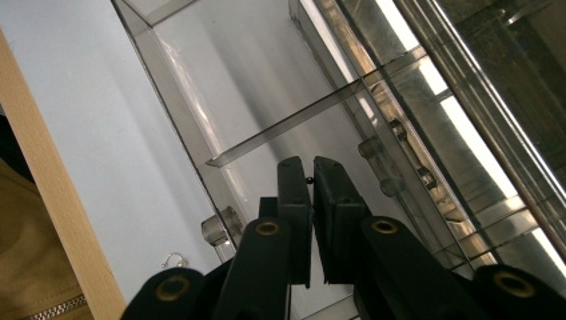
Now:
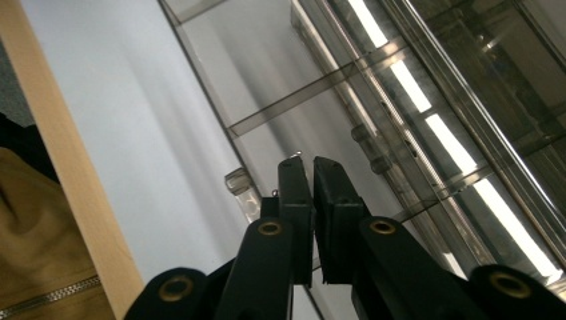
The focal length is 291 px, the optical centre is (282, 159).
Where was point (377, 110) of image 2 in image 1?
[390, 126]
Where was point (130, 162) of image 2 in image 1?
[111, 176]
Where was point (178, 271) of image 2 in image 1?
on the gripper
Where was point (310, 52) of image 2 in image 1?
[312, 50]
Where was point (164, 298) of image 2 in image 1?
on the gripper
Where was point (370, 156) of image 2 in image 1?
[380, 176]
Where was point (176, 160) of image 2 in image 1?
[162, 175]
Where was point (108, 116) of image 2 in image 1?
[87, 125]
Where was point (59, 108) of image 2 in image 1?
[36, 114]
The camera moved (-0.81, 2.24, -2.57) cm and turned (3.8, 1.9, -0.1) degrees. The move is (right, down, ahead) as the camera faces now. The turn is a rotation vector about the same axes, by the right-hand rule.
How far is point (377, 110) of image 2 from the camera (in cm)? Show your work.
Match in image 1: (390, 126)
Lens distortion: small
With the camera's turn undone = (390, 126) rotated by (-3.8, -1.9, 0.1) degrees = (379, 146)
Shift in y = 146 - 110 = 36 px
Pixels from centre = 146 - 159 = -13 px
Depth = (focal length * move down - pixels from centre * move ahead) / shift = (291 * 2.24 - (-13) * (-2.57)) / 36 = (651.84 - 33.41) / 36 = 618.43 / 36 = 17.2 cm
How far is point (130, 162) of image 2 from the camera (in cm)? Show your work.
Match in image 1: (111, 176)
Lens distortion: small
With the camera's turn undone = (111, 176) rotated by (-3.8, -1.9, 0.1) degrees = (97, 196)
Shift in y = 196 - 162 = 34 px
Pixels from centre = 196 - 159 = 37 px
Depth = (focal length * move down - pixels from centre * move ahead) / shift = (291 * 2.24 - 37 * (-2.57)) / 34 = (651.84 - (-95.09)) / 34 = 746.93 / 34 = 22.0 cm
